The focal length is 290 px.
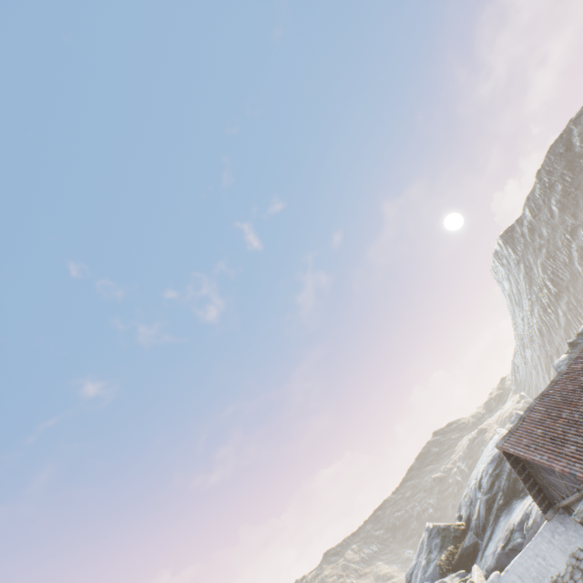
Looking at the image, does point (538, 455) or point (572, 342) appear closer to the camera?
point (538, 455)

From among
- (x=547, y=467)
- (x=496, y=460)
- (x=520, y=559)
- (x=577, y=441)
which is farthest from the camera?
(x=496, y=460)

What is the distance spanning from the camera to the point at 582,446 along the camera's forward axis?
11555mm

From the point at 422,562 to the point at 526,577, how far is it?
1612cm

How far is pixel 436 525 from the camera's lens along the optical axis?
2786cm

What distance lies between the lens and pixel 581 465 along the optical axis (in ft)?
36.2

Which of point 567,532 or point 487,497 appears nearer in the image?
point 567,532

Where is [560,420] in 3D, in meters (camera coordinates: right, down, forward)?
(12.11, 5.80, 13.12)

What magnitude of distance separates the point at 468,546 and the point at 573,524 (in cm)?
1527

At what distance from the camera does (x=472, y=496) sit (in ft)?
94.8

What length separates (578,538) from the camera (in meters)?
13.5

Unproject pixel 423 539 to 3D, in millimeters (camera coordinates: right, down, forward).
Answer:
(13060, 24629, 28922)

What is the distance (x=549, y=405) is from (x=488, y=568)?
1550 centimetres

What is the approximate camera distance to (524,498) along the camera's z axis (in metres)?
22.9

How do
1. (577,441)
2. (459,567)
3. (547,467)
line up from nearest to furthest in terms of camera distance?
(577,441), (547,467), (459,567)

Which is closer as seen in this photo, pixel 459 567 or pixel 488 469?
pixel 459 567

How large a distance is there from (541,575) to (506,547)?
28.4 feet

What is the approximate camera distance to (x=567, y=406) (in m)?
13.5

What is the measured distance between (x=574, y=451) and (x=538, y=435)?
1.55 meters

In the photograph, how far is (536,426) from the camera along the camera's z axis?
13.5 meters

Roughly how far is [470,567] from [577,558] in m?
15.4

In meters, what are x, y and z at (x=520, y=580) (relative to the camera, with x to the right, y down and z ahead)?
(10.48, 13.23, 13.34)

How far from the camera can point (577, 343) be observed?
2834 cm
